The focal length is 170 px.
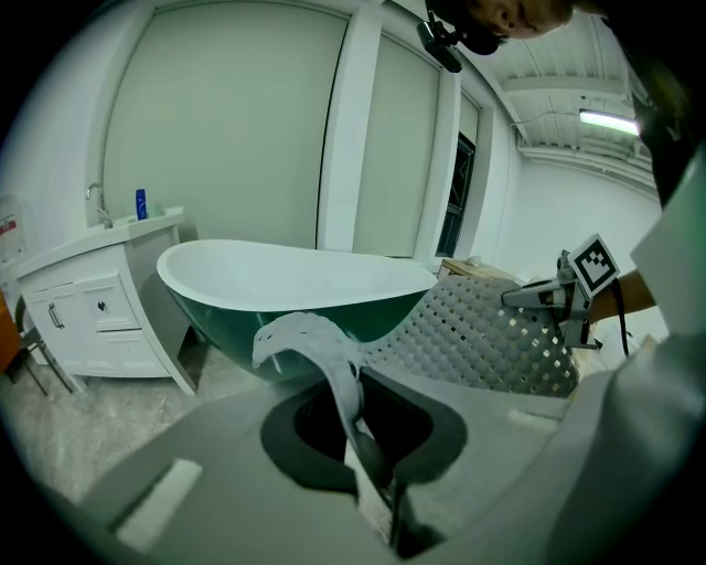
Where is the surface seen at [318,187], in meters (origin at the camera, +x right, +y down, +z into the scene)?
(-0.229, -0.605, 0.943)

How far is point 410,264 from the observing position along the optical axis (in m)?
1.020

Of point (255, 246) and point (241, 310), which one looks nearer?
point (241, 310)

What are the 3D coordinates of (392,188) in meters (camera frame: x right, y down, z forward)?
(0.277, -0.717, 1.133)

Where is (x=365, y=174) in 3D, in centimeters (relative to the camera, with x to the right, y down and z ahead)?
(7.2, -73.4, 100.5)

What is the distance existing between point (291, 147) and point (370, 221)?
0.704m

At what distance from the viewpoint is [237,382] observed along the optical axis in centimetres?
57.4

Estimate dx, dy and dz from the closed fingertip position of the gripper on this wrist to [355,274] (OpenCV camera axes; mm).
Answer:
(-4, -109, 861)

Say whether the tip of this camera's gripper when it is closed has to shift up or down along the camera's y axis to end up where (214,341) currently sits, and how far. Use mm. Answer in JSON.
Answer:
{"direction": "down", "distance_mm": 90}

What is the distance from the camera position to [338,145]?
770 millimetres

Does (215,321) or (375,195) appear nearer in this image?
(215,321)

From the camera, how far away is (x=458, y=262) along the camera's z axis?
3.976 feet

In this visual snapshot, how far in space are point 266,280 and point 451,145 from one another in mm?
1622

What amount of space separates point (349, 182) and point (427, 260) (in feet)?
3.091

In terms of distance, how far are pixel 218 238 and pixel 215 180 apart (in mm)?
326

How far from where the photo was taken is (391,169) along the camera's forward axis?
106.2 centimetres

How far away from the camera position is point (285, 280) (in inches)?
30.34

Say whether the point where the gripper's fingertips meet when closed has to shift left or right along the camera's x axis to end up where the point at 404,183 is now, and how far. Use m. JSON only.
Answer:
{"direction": "right", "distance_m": 0.375}

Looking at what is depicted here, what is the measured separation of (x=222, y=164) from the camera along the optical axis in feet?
2.083

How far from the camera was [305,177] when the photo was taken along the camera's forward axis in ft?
2.890

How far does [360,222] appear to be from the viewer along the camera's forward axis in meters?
1.140

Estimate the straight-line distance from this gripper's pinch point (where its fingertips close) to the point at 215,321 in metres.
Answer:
0.330

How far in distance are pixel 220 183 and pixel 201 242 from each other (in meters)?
0.433

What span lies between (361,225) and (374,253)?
25.5 cm

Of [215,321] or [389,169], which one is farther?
[389,169]

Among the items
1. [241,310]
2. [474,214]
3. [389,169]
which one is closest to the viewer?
[241,310]

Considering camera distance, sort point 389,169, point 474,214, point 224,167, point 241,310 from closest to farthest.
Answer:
1. point 241,310
2. point 224,167
3. point 389,169
4. point 474,214
